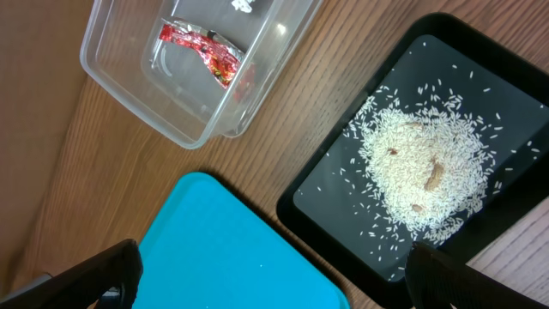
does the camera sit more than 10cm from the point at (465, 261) yes
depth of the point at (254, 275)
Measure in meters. I'd estimate 0.410m.
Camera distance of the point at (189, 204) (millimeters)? 428mm.
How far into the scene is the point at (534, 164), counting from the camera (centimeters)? I'd estimate 27.6cm.
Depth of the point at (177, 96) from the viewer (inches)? Around 15.7in.
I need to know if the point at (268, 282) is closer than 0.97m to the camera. yes
